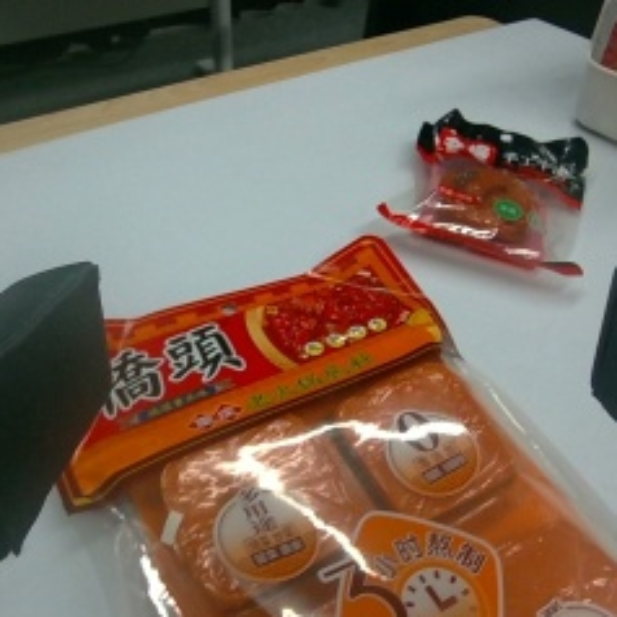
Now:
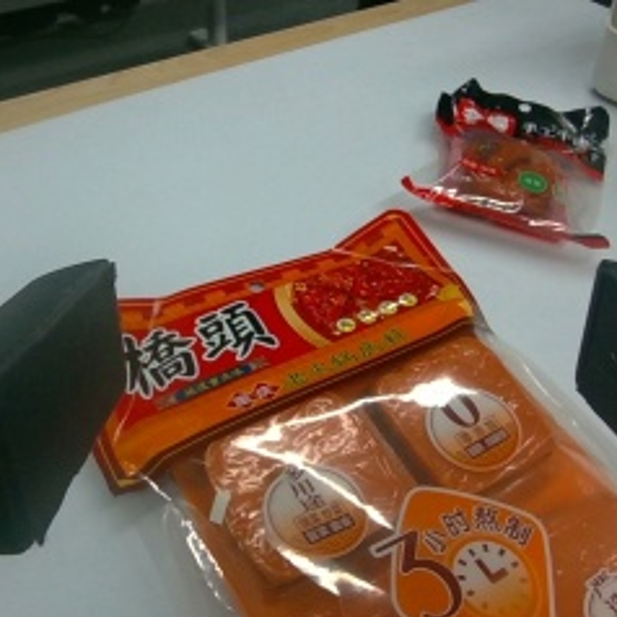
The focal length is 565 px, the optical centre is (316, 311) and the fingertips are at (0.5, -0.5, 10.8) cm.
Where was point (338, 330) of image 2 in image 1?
[305, 353]
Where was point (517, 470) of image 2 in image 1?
[474, 496]
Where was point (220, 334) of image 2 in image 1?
[188, 355]
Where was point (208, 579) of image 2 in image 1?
[157, 601]
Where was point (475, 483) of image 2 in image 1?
[431, 509]
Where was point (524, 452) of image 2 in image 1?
[483, 478]
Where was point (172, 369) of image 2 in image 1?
[137, 389]
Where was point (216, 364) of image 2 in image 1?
[182, 385]
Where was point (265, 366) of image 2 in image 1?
[230, 388]
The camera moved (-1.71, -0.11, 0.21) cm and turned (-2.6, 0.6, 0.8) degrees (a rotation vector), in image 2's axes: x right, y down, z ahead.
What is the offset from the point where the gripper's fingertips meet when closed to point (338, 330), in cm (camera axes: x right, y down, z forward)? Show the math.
In image 1: (305, 353)
Lens distortion: small
With the camera's turn undone = (305, 353) rotated by (2.6, -0.6, -0.8) degrees = (300, 327)
Parallax in x = 300 - 338 = -38 px
Pixels from centre = 300 - 316 = -16 px
Depth = (focal length · move right - pixels from centre · move ahead) / parallax = (565 · (-1.71) - (-16) · 0.21) / (-38) = (-966.15 - (-3.36)) / (-38) = -962.79 / (-38) = 25.3 cm
Right of the camera = (x - centre x) · depth / focal length = (338 - 316) · 25.3 / 565 = 1.0 cm
Down from the camera = (y - centre y) · depth / focal length = (330 - 311) · 25.3 / 565 = 0.9 cm
Offset = (right, down, depth) - fingertips = (1.0, 0.9, 25.3) - (0.5, -0.5, 10.8) = (0.5, 1.4, 14.5) cm
Is that point where the fingertips would close? no
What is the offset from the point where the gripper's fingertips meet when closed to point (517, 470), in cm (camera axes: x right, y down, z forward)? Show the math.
In image 1: (474, 496)
Lens distortion: small
With the camera's turn undone = (474, 496) rotated by (2.6, -0.6, -0.8) degrees = (468, 465)
Parallax in x = 468 - 517 = -49 px
Pixels from centre = 468 - 316 = 152 px
Depth = (focal length · move right - pixels from centre · move ahead) / parallax = (565 · (-1.71) - 152 · 0.21) / (-49) = (-966.15 - 31.92) / (-49) = -998.07 / (-49) = 20.4 cm
Right of the camera = (x - centre x) · depth / focal length = (517 - 316) · 20.4 / 565 = 7.3 cm
Down from the camera = (y - centre y) · depth / focal length = (470 - 311) · 20.4 / 565 = 5.7 cm
Offset = (right, down, depth) - fingertips = (7.3, 5.7, 20.4) - (0.5, -0.5, 10.8) = (6.8, 6.2, 9.6) cm
Is that point where the fingertips would close? no
